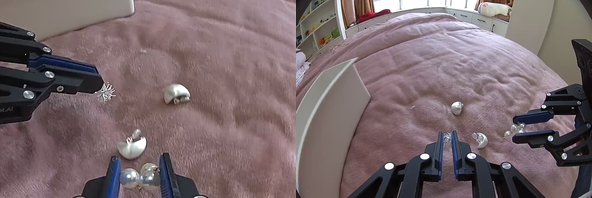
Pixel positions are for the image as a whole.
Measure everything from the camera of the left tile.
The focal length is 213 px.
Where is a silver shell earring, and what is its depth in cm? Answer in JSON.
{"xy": [176, 94], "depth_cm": 20.2}
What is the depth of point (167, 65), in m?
0.233
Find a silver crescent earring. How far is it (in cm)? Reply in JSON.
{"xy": [131, 147], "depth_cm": 17.3}
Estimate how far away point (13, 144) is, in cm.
17.7
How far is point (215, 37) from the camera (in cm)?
25.9
